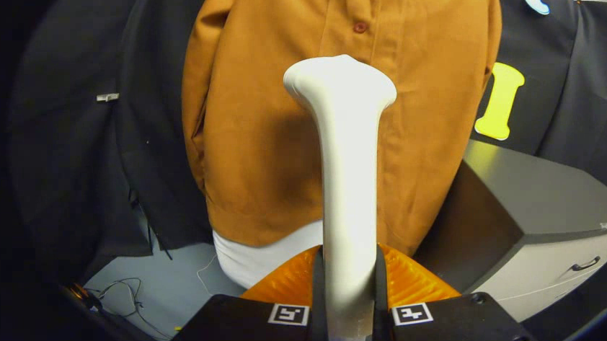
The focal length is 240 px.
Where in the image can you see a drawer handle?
(588, 265)

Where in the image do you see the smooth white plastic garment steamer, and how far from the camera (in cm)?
(347, 167), 12.3 cm

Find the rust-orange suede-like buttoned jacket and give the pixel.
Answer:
(284, 100)

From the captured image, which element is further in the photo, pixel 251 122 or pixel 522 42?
pixel 522 42

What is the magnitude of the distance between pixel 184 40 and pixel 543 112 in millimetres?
1366

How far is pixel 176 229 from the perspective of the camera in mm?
1194

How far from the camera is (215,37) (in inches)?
9.95

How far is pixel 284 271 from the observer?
0.371 ft

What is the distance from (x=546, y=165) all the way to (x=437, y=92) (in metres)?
0.312

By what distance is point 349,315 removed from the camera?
0.107 m

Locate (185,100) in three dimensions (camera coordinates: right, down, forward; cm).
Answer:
(-18.2, -11.1, 30.8)

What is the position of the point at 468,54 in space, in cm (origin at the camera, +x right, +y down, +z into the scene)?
(19.9, -16.6, 20.6)

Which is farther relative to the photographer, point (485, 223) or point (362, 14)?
point (362, 14)

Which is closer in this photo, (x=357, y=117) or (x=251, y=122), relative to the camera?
(x=357, y=117)

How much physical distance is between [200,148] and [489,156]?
44.5 cm

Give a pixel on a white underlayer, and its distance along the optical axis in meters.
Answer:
(253, 261), 0.373 meters

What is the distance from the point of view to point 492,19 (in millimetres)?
179

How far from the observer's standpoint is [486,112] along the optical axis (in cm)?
58.8

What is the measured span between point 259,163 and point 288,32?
0.195m

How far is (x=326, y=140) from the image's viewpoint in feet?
0.429

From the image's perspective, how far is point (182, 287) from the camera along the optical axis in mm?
1091
